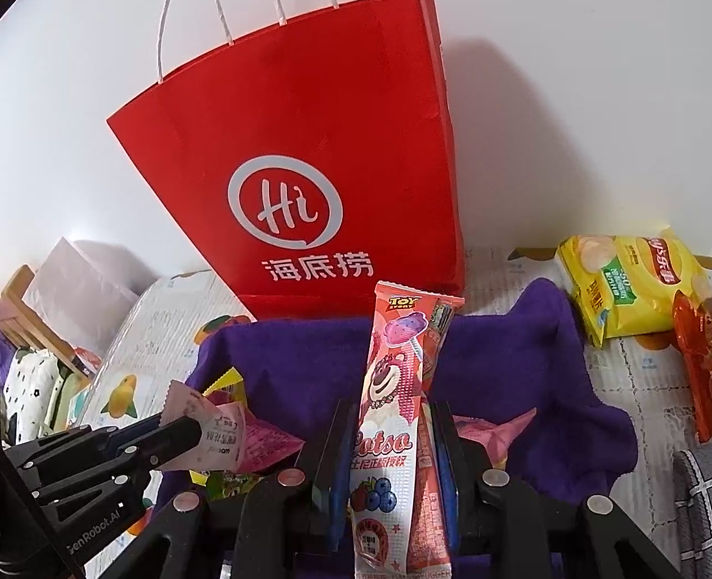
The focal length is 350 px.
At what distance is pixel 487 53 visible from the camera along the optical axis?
0.750ft

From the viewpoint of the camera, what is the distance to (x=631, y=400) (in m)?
0.202

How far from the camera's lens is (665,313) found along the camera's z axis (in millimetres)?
215

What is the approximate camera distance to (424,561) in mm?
67

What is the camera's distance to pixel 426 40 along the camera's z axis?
0.439 feet

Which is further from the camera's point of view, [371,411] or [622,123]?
[622,123]

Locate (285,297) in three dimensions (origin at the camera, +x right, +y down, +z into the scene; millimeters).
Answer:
(-67, 7, 324)

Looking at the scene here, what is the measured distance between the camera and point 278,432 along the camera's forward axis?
24.6 centimetres

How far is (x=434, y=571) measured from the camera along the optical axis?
65mm

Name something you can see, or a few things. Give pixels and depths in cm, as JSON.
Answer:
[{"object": "long pink Lotso-bear candy packet", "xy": [395, 419], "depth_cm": 9.2}]

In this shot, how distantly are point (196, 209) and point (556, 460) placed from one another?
32.6cm

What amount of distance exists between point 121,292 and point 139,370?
204 mm

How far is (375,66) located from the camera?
0.148m

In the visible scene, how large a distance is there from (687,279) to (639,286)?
0.238ft

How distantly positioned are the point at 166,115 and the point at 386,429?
0.720 feet

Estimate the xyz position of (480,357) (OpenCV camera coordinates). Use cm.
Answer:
(10.0, 5.4, 26.2)

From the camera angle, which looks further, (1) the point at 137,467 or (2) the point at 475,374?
(2) the point at 475,374

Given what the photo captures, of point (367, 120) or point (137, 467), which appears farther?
point (367, 120)
